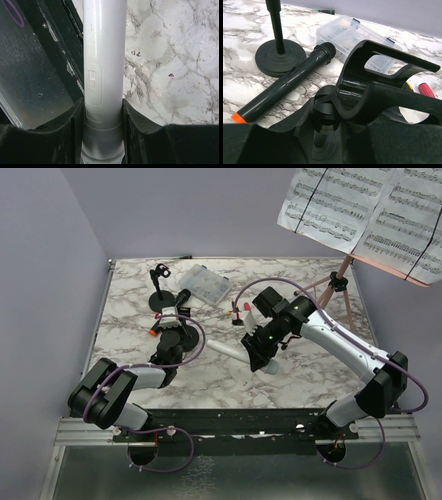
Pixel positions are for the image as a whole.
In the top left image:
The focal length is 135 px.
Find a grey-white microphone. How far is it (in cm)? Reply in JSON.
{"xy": [102, 51], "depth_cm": 11.2}
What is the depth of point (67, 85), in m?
0.399
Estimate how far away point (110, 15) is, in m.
0.106
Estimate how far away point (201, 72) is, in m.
0.249
